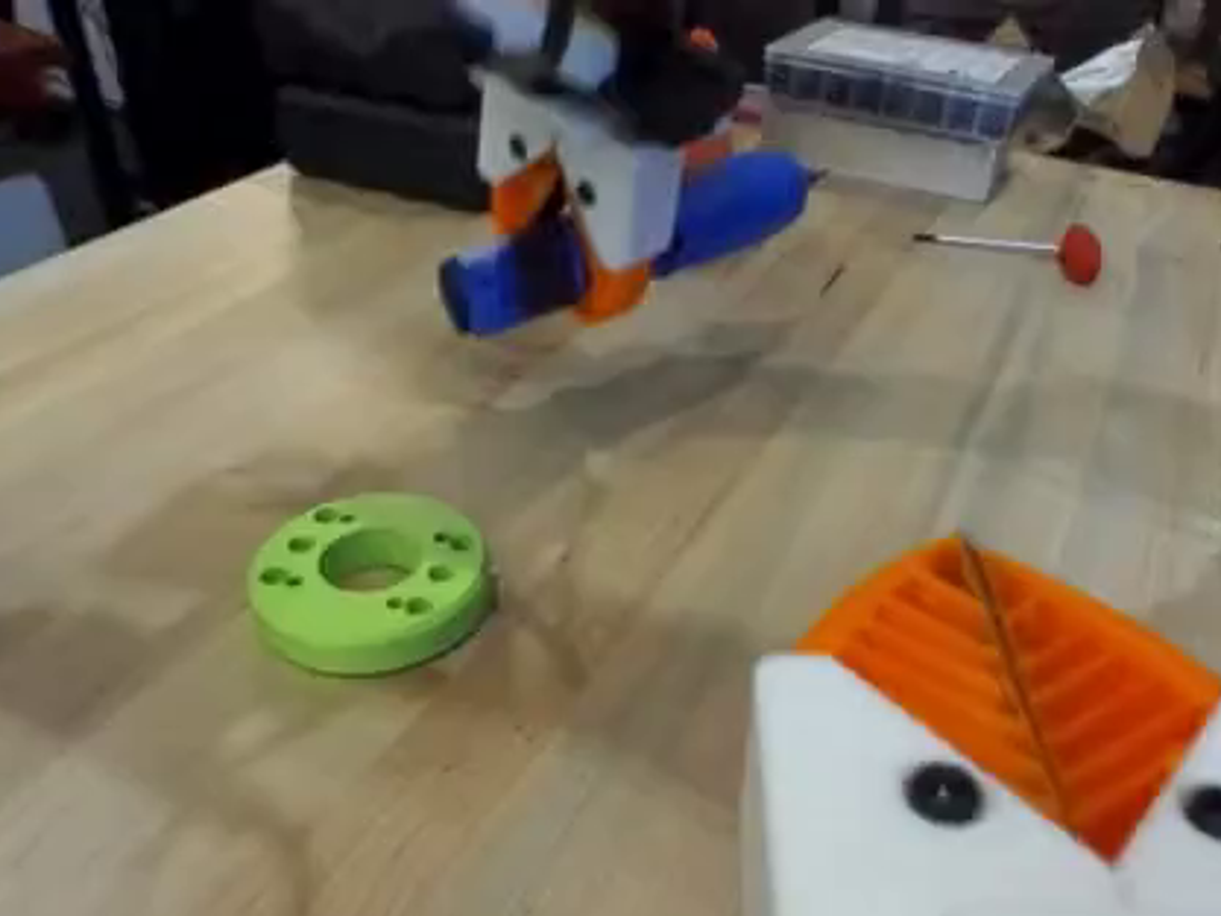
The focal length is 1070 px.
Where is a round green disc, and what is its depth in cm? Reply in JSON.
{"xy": [373, 575], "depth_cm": 42.3}
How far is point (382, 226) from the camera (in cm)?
70.6
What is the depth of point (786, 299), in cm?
65.7
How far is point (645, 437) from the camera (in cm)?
52.3
